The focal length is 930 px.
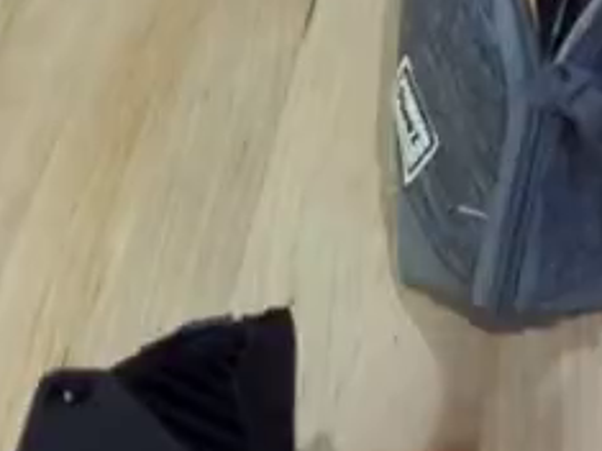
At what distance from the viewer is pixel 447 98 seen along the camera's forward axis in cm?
27.7

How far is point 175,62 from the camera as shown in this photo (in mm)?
388

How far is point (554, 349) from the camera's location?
0.297 meters

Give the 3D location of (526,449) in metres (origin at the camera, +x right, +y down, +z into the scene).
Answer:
(0.069, 0.069, 0.283)

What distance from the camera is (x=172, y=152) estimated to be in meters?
0.365

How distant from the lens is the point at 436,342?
30.6 cm

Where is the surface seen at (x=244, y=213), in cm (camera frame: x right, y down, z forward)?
(-2.1, -0.4, 34.4)

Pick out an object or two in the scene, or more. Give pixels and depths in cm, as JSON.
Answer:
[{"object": "table", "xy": [154, 126], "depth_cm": 37.3}]

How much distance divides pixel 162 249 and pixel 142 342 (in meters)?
0.037

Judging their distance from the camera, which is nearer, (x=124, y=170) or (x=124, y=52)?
(x=124, y=170)

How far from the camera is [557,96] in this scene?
0.244 meters

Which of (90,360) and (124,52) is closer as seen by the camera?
(90,360)

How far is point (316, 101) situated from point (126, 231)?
8.9cm

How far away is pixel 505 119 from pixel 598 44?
3.1 centimetres

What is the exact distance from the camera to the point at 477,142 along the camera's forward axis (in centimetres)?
26.3

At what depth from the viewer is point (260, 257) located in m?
0.334

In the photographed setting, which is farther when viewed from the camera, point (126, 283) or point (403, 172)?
point (126, 283)

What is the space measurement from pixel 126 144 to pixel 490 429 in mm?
180
